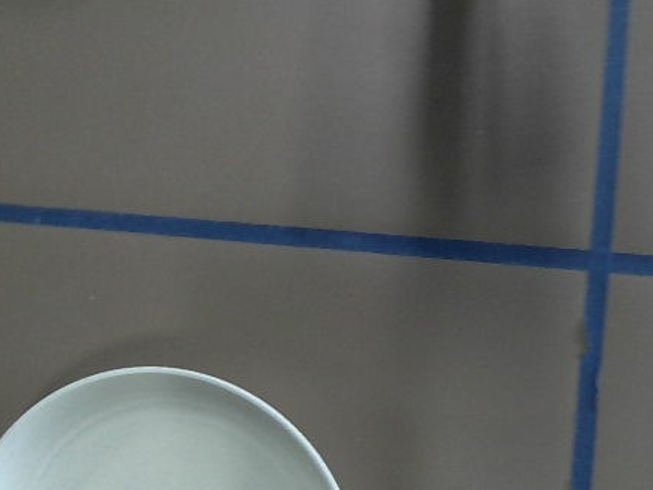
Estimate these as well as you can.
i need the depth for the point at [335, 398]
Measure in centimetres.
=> Roughly 34.1 centimetres.
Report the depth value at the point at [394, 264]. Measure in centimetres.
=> Roughly 33.9 centimetres.
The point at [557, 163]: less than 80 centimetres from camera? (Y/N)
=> Y.
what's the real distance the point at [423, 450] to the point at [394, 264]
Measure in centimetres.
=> Roughly 9.1 centimetres.
